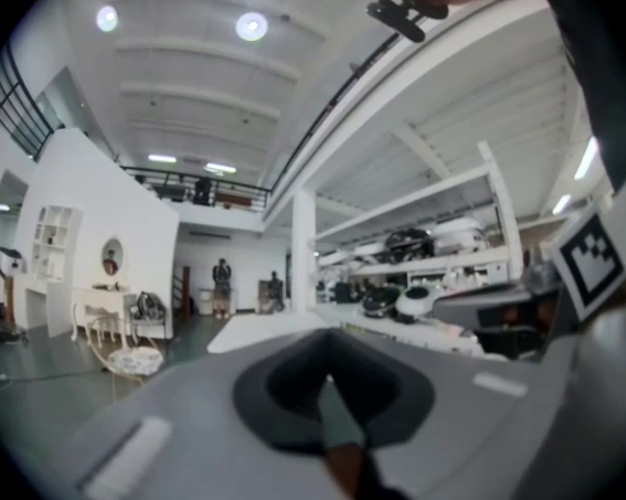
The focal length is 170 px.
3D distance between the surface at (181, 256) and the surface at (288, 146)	455 cm
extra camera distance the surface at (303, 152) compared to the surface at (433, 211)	98 cm
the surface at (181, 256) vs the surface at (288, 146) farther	the surface at (288, 146)
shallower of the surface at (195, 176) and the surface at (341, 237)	the surface at (341, 237)
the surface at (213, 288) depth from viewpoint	423 cm
